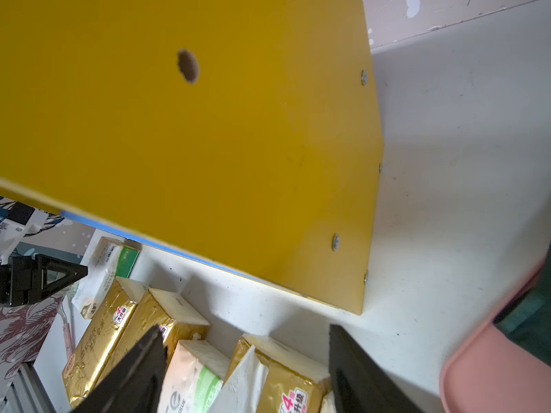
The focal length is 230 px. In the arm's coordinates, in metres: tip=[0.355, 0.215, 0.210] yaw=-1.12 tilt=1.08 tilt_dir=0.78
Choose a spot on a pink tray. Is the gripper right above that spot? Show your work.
Pink tray: pixel (494, 377)
Going straight down, the gripper lands at: (340, 344)
Error right in the picture ≈ 0.109 m
Error up in the picture ≈ -0.021 m
Picture right, in the arm's axes = (cos(yaw), sin(yaw)) = (cos(-1.12), sin(-1.12)) = (0.436, -0.900)
Picture up, in the arm's axes = (-sin(yaw), cos(yaw)) = (0.900, 0.436)
Move = error right * picture right + error up * picture up = 0.109 * (0.436, -0.900) + (-0.021) * (0.900, 0.436) = (0.029, -0.107) m
Target = tip + move = (0.355, 0.215) + (0.029, -0.107) = (0.384, 0.108) m
Distance to move = sqrt(0.029^2 + (-0.107)^2) = 0.111 m
Lined up (within 0.02 m)? 0.111 >= 0.02, so no
